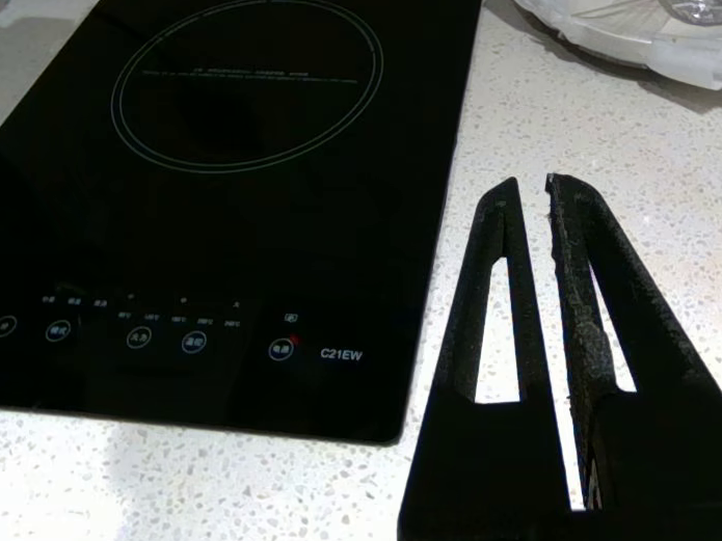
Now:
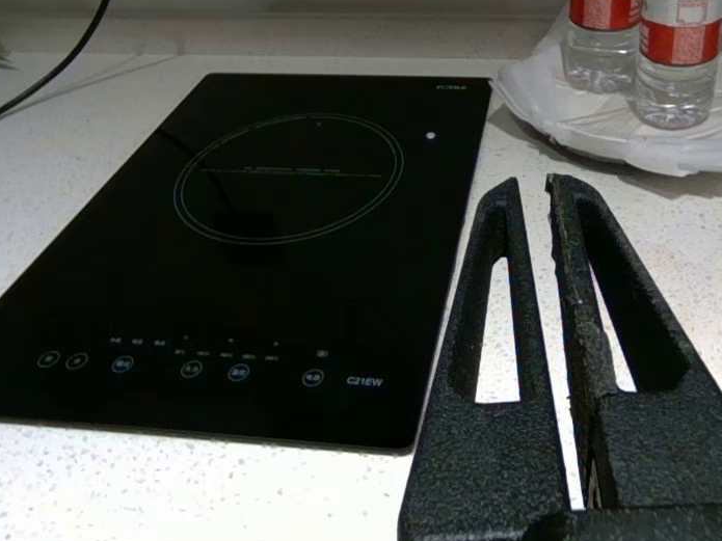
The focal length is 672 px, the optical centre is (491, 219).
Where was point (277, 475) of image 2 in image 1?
[244, 470]
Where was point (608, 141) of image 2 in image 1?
[629, 42]
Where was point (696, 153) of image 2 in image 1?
out of view
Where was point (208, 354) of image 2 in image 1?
[157, 318]
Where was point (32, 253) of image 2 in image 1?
out of view
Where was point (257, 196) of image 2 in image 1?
[210, 108]
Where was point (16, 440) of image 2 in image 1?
out of view
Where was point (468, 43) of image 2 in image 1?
out of view
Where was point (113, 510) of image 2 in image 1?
[57, 514]
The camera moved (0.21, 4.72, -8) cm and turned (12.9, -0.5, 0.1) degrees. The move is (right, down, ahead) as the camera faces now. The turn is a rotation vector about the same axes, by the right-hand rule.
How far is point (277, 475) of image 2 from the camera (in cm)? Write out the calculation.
Same point in image 1: (244, 470)
Lens distortion: small
Corrected for the turn = (244, 470) rotated by (-12.9, 0.5, -0.1) degrees = (222, 661)
Disparity in y = 661 − 475 = 186 px
Pixels from centre = 661 − 219 = 442 px
Depth = (focal length × move down − pixels from centre × move ahead) / disparity = (672 × 4.72 − 442 × (-8)) / 186 = (3171.84 − (-3536)) / 186 = 6707.84 / 186 = 36.1 cm
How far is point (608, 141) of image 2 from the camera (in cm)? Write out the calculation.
Same point in image 1: (629, 42)
Lens distortion: small
Corrected for the turn = (629, 42) rotated by (-12.9, 0.5, -0.1) degrees = (630, 197)
Disparity in y = 197 − 141 = 56 px
Pixels from centre = 197 − 219 = -22 px
Depth = (focal length × move down − pixels from centre × move ahead) / disparity = (672 × 4.72 − (-22) × (-8)) / 56 = (3171.84 − 176) / 56 = 2995.84 / 56 = 53.5 cm
